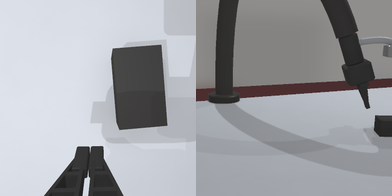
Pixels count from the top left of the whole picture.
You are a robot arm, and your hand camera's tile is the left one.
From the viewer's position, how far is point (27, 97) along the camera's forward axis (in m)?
0.16

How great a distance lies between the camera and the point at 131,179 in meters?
0.15

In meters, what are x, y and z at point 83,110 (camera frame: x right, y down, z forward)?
(-0.015, 0.013, 0.156)

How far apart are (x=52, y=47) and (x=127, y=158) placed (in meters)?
0.14

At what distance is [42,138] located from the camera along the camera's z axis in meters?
0.16

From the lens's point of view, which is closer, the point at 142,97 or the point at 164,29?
the point at 142,97

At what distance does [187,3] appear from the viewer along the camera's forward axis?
148 mm

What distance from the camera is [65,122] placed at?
0.16m

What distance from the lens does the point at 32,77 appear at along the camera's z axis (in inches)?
6.23

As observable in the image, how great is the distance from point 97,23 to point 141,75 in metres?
0.08

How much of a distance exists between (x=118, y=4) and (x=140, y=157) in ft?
0.52

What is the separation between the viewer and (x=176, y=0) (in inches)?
5.85

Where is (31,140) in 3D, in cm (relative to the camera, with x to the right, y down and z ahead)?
(-6.8, 4.4, 16.0)

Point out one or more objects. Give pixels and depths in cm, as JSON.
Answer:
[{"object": "block", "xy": [138, 87], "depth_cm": 11.9}]

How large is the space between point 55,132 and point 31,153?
32mm

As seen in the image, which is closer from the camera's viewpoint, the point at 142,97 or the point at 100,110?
the point at 142,97

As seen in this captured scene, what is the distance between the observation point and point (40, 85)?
15.8 centimetres
